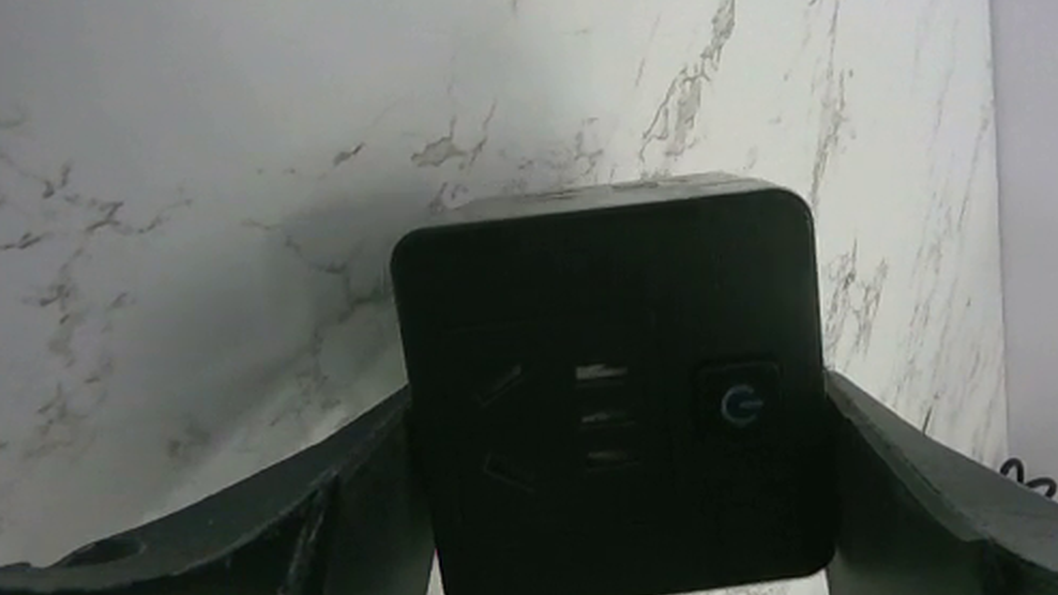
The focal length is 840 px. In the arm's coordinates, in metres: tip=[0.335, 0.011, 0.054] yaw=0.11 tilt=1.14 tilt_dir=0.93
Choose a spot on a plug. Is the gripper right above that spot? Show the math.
Plug: at (607, 397)
Going straight down, the gripper lands at: (626, 396)
Offset right in the image ~ -0.020 m
Offset up in the image ~ 0.006 m
Image right, in the arm's axes = (cos(yaw), sin(yaw)) = (cos(0.11), sin(0.11)) = (0.994, 0.110)
Image up, in the arm's axes = (-sin(yaw), cos(yaw)) = (-0.110, 0.994)
Move = offset right * image right + offset up * image up = -0.020 * (0.994, 0.110) + 0.006 * (-0.110, 0.994) = (-0.021, 0.004) m
Target = tip + move = (0.335, 0.011) + (-0.021, 0.004) = (0.314, 0.015) m
Distance to move = sqrt((-0.021)**2 + 0.004**2) = 0.021 m
Lined up (within 0.02 m)? 0.021 >= 0.02, so no
